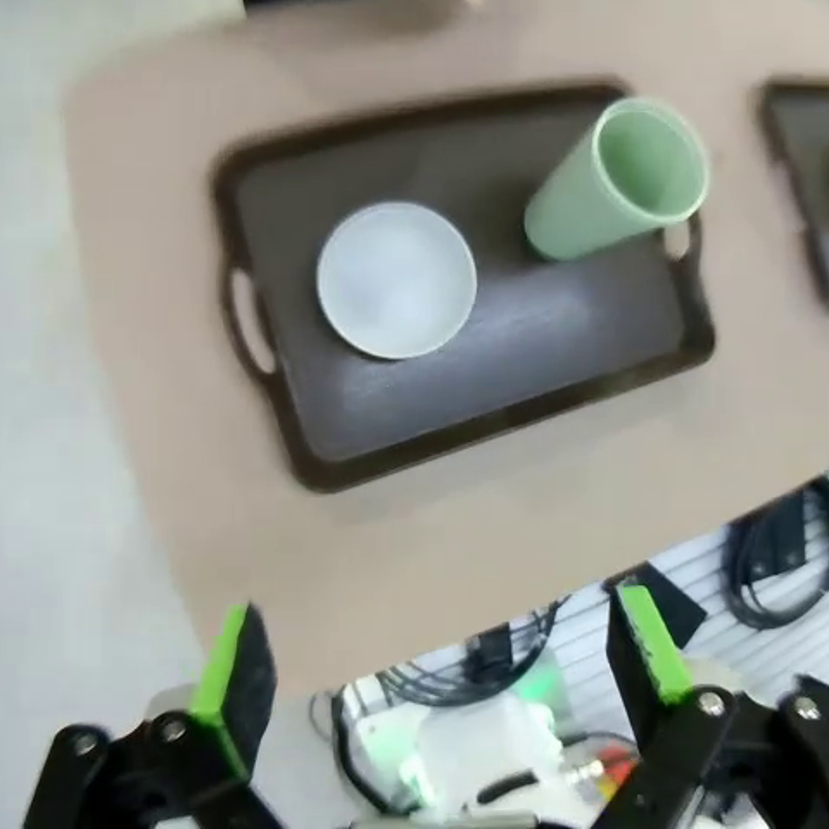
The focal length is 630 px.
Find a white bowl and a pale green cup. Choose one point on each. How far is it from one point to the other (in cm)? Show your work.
White bowl: pixel (398, 268), depth ~ 47.8 cm
Pale green cup: pixel (634, 177), depth ~ 44.8 cm
Offset across the image ~ 19.5 cm
Depth offset = 47.8 - 44.8 = 3.0 cm
Total distance = sqrt(offset across the image**2 + depth offset**2) = sqrt(19.5**2 + 3.0**2) = 19.7 cm
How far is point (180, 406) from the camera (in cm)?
45.4
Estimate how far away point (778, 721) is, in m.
0.09
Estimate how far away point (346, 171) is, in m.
0.48
